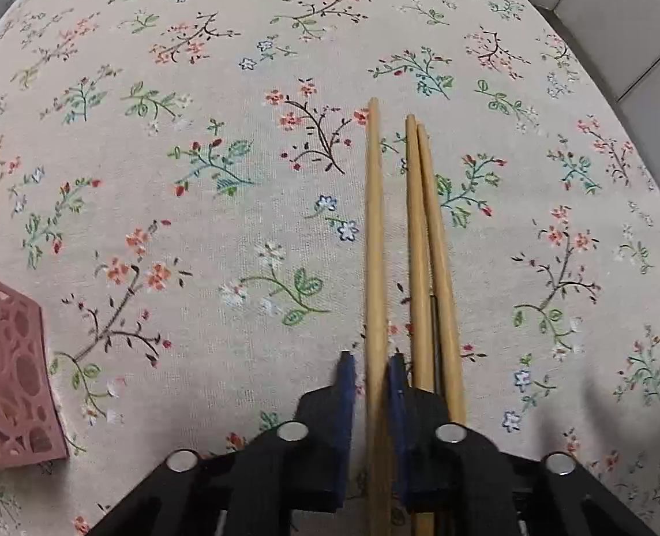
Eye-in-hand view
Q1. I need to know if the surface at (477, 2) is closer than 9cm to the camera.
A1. Nope

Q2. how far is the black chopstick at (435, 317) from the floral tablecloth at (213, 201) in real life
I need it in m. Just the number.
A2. 0.102

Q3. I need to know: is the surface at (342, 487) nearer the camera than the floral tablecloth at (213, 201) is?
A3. Yep

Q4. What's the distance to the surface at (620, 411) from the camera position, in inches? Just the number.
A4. 4.9

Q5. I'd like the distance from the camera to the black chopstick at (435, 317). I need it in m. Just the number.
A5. 0.134

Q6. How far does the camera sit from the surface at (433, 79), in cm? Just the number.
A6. 17.9

